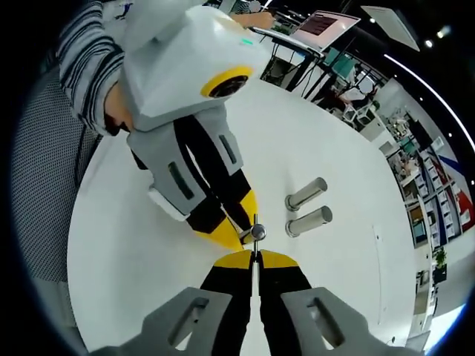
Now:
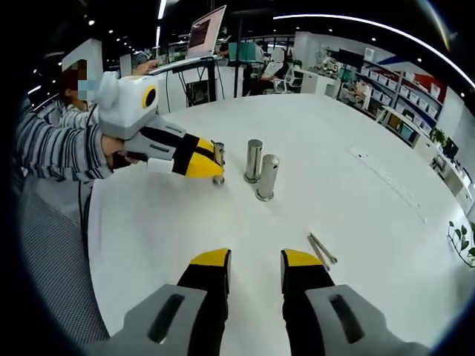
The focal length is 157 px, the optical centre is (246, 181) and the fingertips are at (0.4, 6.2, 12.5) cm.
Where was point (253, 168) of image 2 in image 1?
[301, 200]
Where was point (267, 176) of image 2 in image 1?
[310, 222]
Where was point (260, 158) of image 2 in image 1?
[315, 198]
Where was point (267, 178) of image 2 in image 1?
[308, 223]
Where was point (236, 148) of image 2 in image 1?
[292, 161]
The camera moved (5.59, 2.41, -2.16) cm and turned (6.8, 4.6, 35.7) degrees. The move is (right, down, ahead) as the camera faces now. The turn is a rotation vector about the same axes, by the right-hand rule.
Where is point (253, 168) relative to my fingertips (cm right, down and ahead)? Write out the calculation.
Same point in image 1: (301, 200)
Lens distortion: small
Corrected for the turn = (301, 200) rotated by (-6.8, -4.6, -35.7) degrees = (295, 186)
Shift in x = 295 - 253 = 42 px
Pixels from centre = 295 - 246 = 49 px
Depth = (focal length * move right - pixels from centre * move ahead) / shift = (157 * 5.59 - 49 * (-2.16)) / 42 = (877.63 - (-105.84)) / 42 = 983.47 / 42 = 23.4 cm
Right of the camera = (x - centre x) * depth / focal length = (253 - 246) * 23.4 / 157 = 1.0 cm
Down from the camera = (y - centre y) * depth / focal length = (168 - 181) * 23.4 / 157 = -1.9 cm
From the fingertips = (right, down, depth) - fingertips = (1.0, -1.9, 23.4) - (0.4, 6.2, 12.5) = (0.6, -8.1, 10.9) cm
Between the fingers? no
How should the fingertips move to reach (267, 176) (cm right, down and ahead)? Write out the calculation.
Same point in image 1: (310, 222)
Lens distortion: too large to triangulate
Depth: about 18.9 cm
Right of the camera = (x - centre x) * depth / focal length = (267 - 246) * 18.9 / 157 = 2.5 cm
Down from the camera = (y - centre y) * depth / focal length = (176 - 181) * 18.9 / 157 = -0.6 cm
From the fingertips = (right, down, depth) - fingertips = (2.5, -0.6, 18.9) - (0.4, 6.2, 12.5) = (2.1, -6.8, 6.4) cm
Between the fingers? no
